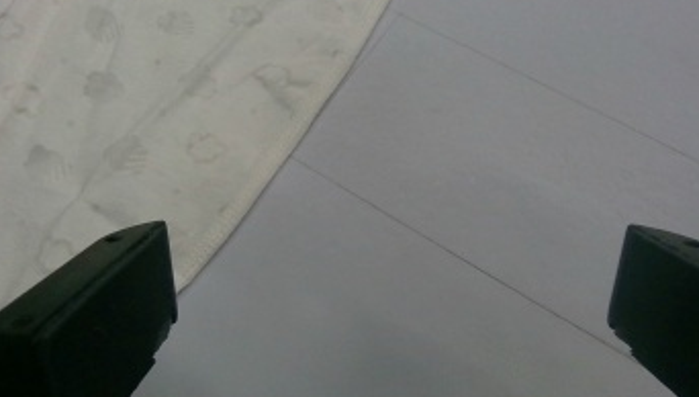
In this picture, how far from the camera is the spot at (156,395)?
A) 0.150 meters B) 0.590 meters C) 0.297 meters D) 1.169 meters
A

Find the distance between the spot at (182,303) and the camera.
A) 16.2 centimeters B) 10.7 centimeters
A

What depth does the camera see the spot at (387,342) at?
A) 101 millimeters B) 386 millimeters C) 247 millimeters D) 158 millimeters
D

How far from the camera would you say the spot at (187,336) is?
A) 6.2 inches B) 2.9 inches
A

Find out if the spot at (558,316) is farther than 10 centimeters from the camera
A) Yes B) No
A

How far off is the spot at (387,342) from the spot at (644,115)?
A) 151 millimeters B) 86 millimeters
A

